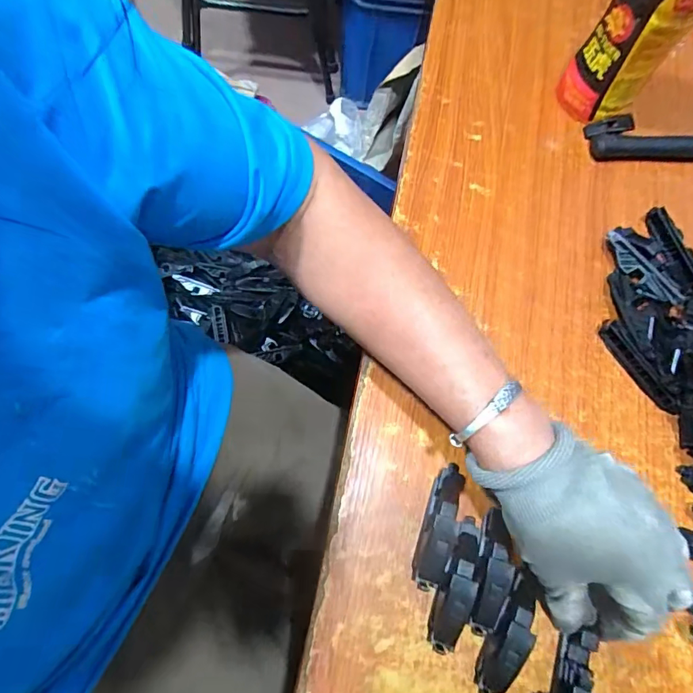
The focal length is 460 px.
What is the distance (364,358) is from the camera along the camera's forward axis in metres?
0.356

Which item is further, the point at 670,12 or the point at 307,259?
the point at 670,12

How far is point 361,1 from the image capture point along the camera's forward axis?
3.231ft

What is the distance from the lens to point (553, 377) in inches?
14.31

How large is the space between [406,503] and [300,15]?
3.478ft

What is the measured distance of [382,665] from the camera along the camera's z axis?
28.8 centimetres

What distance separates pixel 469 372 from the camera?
0.273 meters

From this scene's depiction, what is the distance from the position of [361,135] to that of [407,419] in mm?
844

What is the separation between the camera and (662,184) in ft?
1.414

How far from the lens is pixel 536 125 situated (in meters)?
0.444

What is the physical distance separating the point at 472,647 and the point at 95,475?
0.261 meters

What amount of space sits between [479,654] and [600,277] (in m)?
0.305

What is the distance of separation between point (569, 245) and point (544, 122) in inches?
5.42

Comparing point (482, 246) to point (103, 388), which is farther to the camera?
point (482, 246)

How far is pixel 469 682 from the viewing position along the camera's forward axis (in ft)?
0.949

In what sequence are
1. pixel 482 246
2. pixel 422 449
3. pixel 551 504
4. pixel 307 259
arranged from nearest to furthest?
pixel 551 504 → pixel 307 259 → pixel 422 449 → pixel 482 246

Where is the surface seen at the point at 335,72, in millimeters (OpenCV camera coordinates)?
(-27, -686, 1141)

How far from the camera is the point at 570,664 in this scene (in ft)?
0.942

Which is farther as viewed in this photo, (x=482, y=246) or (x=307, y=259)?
(x=482, y=246)

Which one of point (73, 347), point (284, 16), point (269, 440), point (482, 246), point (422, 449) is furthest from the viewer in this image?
point (284, 16)

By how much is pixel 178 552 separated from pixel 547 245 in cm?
41.9

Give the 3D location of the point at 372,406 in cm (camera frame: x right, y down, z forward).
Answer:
(2.0, 4.5, 34.2)

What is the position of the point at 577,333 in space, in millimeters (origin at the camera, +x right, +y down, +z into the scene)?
(191, -11, 378)
